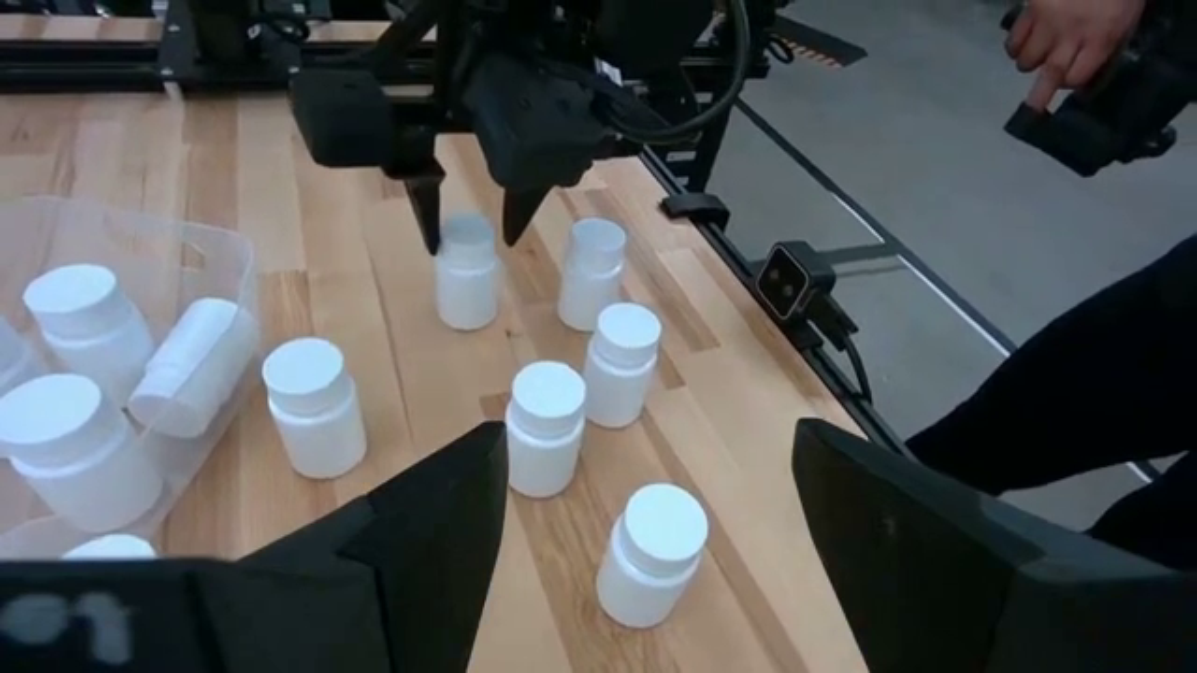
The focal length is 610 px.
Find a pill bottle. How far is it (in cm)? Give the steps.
Position in the image: (659, 535)
Edge pixels: (610, 542), (695, 571)
Size in pixels = √((695 - 610)² + (571 - 542)²) = 90 px
Real size ≈ 3.8 cm
Distance from the camera = focal length · real size / size in pixels = 610 · 3.8 / 90 = 25.8 cm
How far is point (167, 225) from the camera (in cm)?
32.8
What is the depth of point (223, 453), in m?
0.321
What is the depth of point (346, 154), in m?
0.282
